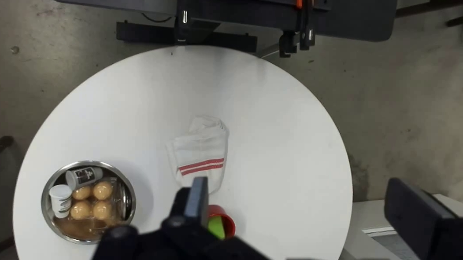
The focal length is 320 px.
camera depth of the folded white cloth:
85.2 centimetres
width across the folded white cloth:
15.8 centimetres
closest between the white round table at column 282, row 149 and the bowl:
the bowl
